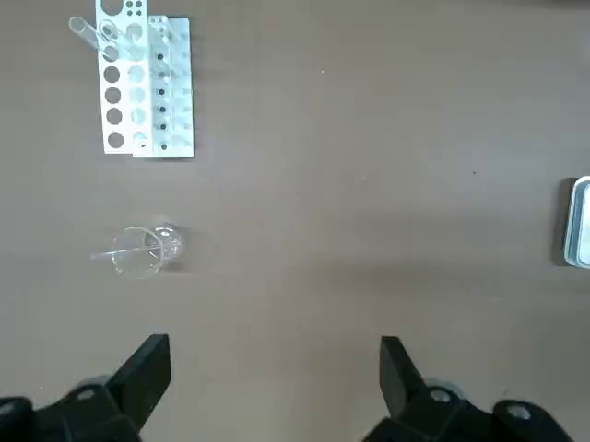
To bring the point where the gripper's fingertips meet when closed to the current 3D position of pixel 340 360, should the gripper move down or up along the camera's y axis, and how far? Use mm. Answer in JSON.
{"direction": "down", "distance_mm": 188}

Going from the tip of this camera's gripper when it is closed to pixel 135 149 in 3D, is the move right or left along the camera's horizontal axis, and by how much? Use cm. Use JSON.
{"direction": "left", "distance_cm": 21.8}

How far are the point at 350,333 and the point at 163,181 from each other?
41.6cm

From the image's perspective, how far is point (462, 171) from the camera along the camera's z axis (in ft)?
1.958

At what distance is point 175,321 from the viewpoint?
62.9 centimetres

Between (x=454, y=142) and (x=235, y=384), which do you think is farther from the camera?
(x=235, y=384)

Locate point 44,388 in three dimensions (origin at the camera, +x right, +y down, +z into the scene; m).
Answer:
(-0.457, 0.295, 0.644)

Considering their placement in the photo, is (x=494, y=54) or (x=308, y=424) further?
(x=308, y=424)

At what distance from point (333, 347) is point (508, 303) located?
1.037 ft

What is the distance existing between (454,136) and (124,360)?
69.2 cm

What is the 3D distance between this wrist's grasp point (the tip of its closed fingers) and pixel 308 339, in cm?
49.8

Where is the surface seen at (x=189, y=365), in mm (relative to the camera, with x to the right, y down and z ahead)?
(-192, 249, 637)

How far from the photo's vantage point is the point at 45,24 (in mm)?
576

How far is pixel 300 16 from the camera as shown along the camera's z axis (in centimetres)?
57.1

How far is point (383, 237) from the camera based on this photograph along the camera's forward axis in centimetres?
61.0

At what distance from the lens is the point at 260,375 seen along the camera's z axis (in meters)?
0.638

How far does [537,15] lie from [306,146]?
42.5 centimetres

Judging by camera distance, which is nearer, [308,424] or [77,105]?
[77,105]

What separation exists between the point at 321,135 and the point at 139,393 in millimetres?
528

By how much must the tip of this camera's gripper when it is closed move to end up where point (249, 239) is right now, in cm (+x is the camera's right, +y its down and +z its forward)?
(-7.2, -2.7, 45.6)

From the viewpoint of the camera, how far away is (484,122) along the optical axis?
58.8 cm

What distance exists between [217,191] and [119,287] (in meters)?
0.243

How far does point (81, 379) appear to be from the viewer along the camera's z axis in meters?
0.642

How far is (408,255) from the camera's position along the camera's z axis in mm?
613

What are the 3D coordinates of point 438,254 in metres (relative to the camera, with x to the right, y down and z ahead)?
(0.243, 0.049, 0.612)
